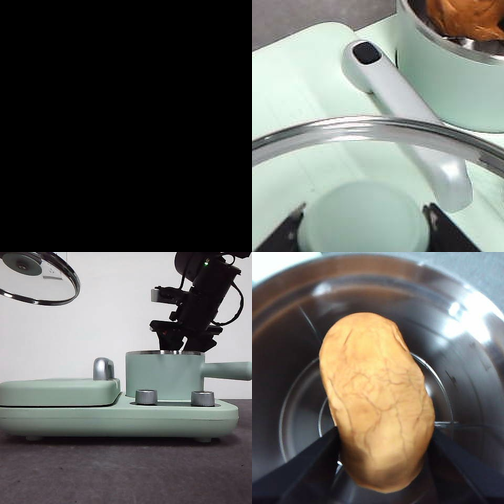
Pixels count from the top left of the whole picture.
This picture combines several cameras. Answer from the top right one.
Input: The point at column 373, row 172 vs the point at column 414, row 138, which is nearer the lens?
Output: The point at column 414, row 138, it seems.
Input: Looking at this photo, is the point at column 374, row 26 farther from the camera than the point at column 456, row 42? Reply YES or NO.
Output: YES.
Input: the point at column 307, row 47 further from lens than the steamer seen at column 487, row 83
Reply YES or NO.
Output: YES.
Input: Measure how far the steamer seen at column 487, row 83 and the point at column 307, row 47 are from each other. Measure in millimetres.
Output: 155 millimetres
